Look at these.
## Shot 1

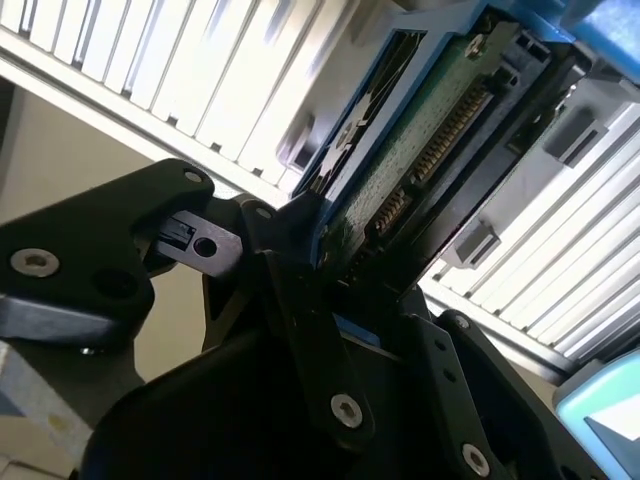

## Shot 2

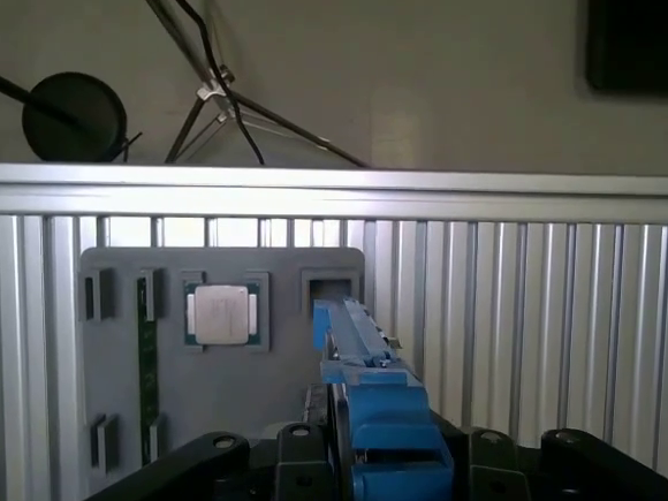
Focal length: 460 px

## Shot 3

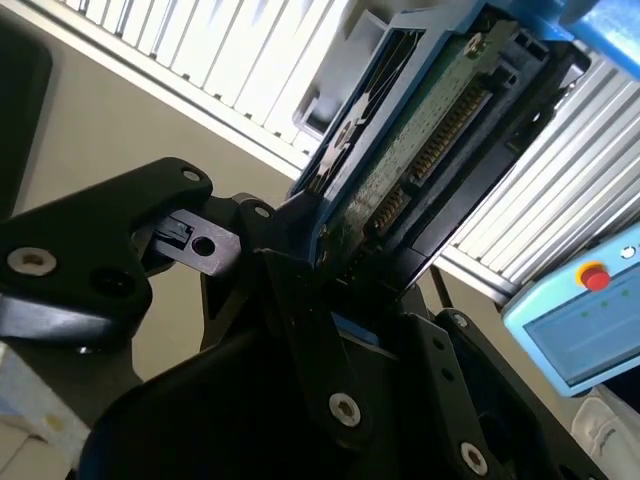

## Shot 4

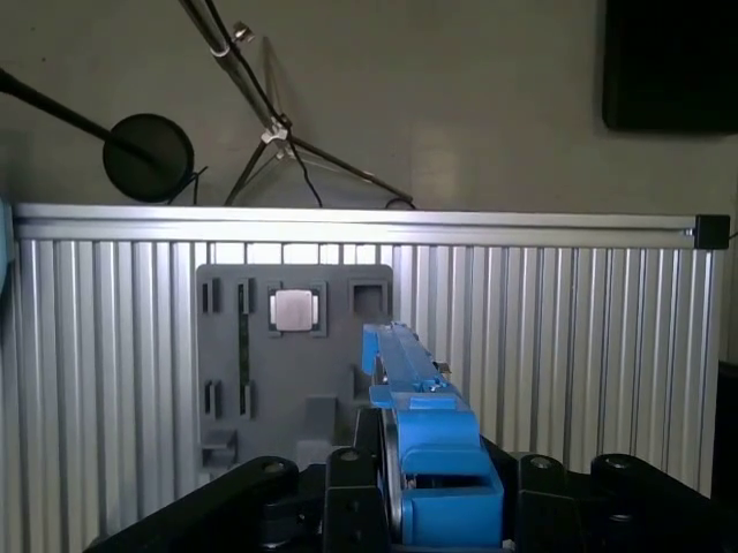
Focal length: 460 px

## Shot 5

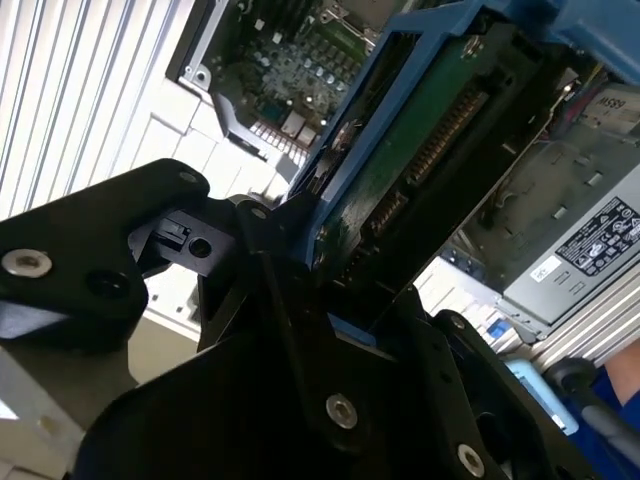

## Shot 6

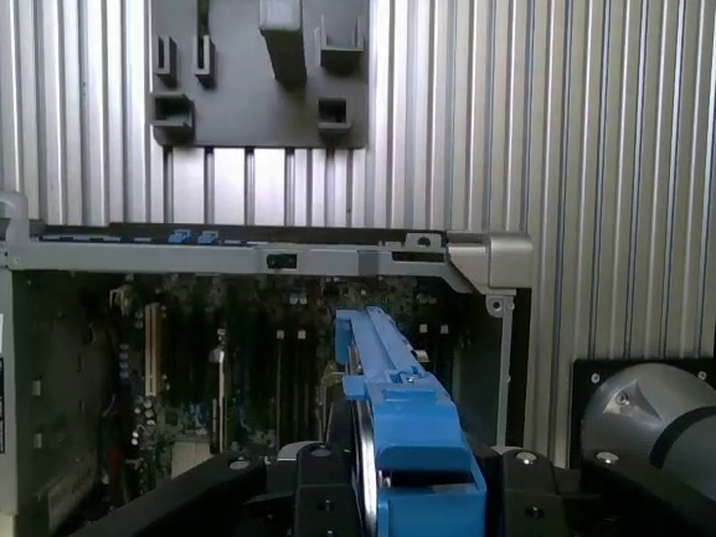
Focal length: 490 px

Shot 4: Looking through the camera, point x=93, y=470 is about 48 centimeters away.
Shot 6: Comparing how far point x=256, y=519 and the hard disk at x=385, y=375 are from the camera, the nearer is point x=256, y=519.
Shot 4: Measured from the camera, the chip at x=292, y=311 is 47 centimeters away.
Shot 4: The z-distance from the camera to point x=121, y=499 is 48 centimeters.
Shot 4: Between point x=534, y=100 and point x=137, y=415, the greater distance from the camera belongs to point x=534, y=100.
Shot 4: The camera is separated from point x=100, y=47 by 121 centimeters.
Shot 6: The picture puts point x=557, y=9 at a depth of 51 centimeters.
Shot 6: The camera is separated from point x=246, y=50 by 46 centimeters.
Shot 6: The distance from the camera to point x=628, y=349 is 54 centimeters.
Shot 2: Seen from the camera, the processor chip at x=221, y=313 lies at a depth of 32 centimeters.
